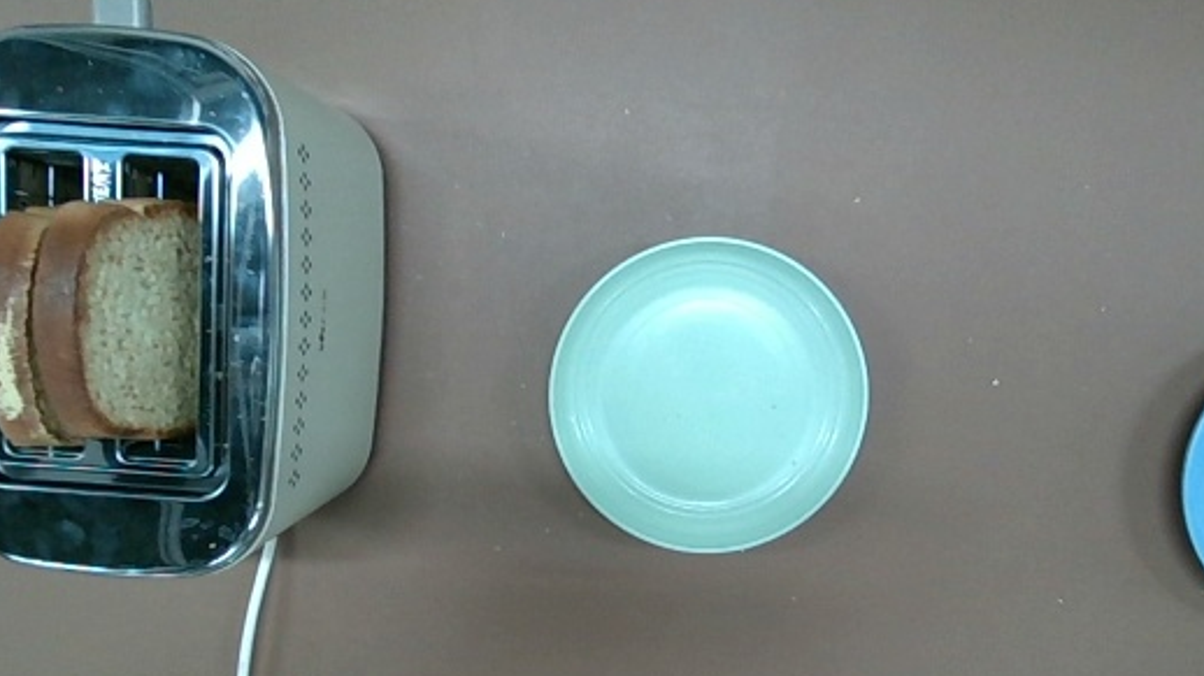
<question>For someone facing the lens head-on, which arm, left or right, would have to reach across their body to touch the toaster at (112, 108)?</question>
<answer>left</answer>
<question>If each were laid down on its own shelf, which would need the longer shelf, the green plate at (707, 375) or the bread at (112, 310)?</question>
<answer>the green plate</answer>
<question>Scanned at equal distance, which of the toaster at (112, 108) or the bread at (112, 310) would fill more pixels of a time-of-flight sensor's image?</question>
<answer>the toaster</answer>
